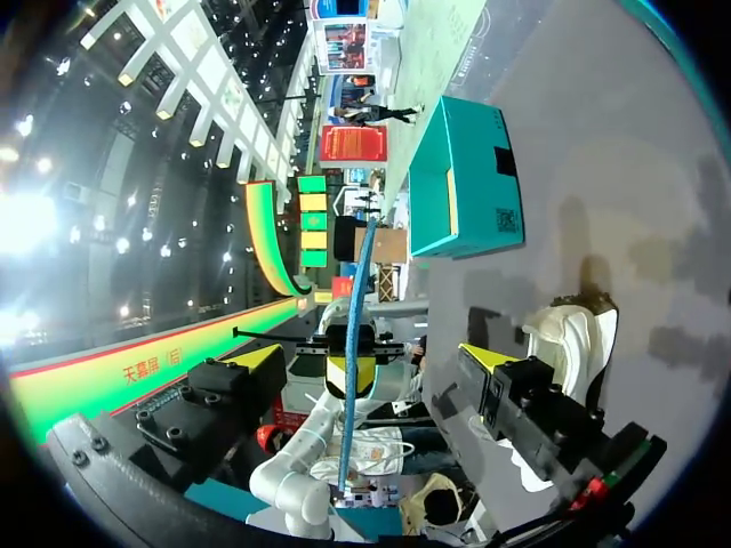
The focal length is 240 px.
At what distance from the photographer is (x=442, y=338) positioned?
0.796m

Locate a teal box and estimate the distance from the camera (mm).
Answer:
[463,171], 370 mm

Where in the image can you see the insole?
(356, 330)

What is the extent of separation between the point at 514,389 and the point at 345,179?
813.0 cm

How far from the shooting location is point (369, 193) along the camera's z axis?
739.2 cm

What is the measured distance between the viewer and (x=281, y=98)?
6827 mm

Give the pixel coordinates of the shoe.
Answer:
[565,330]

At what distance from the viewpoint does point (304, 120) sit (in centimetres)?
763.9

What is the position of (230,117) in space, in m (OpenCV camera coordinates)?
(-4.187, -4.340, 5.350)

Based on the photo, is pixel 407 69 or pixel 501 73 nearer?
pixel 501 73

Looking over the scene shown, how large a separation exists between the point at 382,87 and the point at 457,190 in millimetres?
6589

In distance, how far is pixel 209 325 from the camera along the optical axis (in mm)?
5301

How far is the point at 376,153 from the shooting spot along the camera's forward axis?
22.698 feet

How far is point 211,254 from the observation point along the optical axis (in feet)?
19.223

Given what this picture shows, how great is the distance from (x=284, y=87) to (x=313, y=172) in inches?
147.80

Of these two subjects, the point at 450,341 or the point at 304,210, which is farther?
the point at 304,210

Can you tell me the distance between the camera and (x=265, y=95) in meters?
6.467

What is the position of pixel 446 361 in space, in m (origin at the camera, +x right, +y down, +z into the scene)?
(0.252, 0.331, 0.739)

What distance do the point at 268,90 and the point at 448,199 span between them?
917.1cm

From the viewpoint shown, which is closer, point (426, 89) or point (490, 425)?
point (490, 425)
